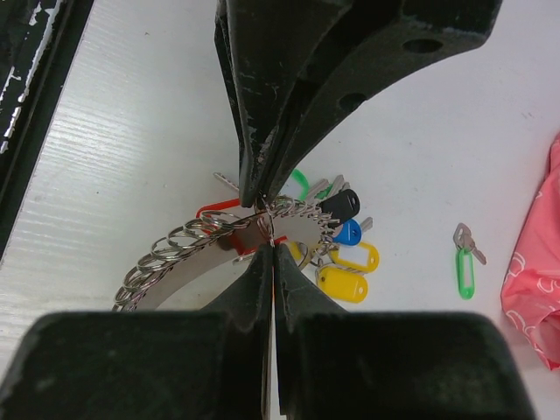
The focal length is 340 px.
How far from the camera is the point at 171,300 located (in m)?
0.208

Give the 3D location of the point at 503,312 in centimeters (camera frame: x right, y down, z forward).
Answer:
(22.9, 10.4, 34.6)

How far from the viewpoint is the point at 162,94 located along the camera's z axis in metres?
0.219

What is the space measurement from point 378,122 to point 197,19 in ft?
0.546

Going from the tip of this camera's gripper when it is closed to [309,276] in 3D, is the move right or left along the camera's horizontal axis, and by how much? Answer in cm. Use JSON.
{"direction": "right", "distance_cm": 2.4}

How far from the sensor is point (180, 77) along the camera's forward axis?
0.741 ft

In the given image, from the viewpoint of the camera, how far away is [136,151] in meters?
0.208

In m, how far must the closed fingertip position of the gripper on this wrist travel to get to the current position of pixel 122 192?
0.110

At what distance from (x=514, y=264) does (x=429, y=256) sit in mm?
121

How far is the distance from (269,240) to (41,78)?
160 millimetres

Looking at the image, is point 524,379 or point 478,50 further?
point 478,50

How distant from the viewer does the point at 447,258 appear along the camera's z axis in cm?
31.9

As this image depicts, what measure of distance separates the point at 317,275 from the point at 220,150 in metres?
0.114

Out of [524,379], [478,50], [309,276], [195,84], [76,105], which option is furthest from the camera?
[478,50]

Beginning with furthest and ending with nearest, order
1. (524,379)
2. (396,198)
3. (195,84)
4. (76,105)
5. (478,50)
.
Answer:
(478,50), (524,379), (396,198), (195,84), (76,105)

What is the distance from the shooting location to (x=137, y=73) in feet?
0.702

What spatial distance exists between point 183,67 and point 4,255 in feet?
0.497

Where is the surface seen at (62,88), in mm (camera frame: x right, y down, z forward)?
(-125, -70, 195)

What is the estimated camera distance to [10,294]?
0.174 meters

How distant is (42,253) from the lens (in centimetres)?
18.2

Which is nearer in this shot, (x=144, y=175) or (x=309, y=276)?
(x=144, y=175)

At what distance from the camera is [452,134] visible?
1.120ft

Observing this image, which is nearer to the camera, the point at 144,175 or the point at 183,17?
the point at 144,175

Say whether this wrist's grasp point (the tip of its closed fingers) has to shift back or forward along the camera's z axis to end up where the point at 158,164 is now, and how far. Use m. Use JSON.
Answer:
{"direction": "forward", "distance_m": 0.064}

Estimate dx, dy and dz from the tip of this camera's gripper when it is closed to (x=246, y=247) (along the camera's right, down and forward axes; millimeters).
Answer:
(-14, 0, 12)

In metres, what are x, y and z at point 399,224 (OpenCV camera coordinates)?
(0.104, 0.012, 0.297)

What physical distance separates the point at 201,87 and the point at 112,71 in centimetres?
5.5
